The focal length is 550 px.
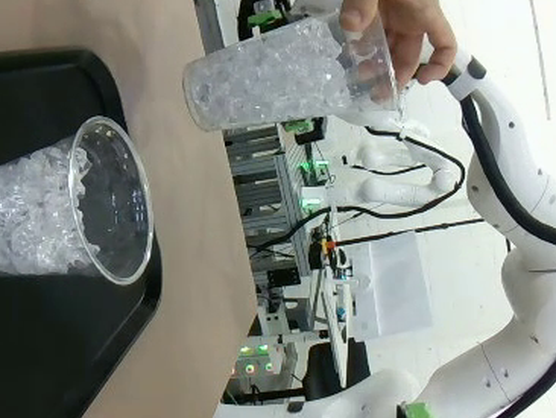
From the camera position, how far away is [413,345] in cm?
413.8

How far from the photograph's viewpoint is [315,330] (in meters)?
2.834

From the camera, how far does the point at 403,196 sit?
2497 millimetres

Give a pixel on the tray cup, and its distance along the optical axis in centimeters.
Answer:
(40, 202), 26.0 centimeters

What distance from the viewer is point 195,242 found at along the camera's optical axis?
709 mm

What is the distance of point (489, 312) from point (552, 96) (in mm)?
1782

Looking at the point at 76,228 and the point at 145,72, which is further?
the point at 145,72

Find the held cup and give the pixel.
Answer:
[283, 79]

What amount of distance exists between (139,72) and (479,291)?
13.322 feet

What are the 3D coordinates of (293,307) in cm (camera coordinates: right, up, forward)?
(10.5, -62.9, 346.5)

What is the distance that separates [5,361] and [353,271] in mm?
2454

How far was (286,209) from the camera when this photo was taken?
2414 millimetres

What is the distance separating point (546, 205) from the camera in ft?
2.041

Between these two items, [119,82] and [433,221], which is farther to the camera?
[433,221]

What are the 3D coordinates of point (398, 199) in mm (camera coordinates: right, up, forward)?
(556, 49, 2487)

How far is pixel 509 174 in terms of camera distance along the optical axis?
2.006 feet

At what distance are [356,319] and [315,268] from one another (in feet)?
1.038

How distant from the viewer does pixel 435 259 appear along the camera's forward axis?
164.27 inches

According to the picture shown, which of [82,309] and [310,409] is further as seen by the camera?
[310,409]
